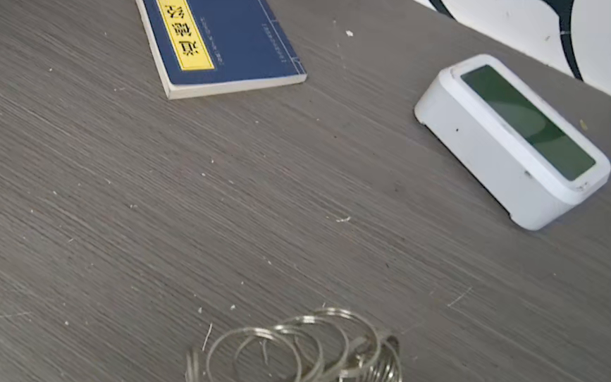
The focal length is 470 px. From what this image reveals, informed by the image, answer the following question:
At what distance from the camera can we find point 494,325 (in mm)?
372

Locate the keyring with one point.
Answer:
[372, 376]

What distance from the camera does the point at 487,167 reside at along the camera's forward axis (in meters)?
0.42

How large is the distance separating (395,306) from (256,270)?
0.322ft

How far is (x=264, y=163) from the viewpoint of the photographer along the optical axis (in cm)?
37.4

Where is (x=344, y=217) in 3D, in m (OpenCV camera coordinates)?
(0.025, 0.018, 0.374)

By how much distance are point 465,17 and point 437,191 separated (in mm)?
273

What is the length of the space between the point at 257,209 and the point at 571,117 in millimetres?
352

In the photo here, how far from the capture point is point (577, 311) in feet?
1.33

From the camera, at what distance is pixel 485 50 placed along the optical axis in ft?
1.81

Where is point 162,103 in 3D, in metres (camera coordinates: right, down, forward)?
(-0.119, -0.067, 0.369)

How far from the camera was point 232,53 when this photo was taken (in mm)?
409

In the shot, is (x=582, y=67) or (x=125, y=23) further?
(x=582, y=67)

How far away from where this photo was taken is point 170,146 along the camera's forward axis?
351 millimetres

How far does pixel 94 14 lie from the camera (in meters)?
0.40

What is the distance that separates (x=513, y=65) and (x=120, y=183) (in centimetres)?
42.7

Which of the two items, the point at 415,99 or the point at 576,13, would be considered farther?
the point at 576,13
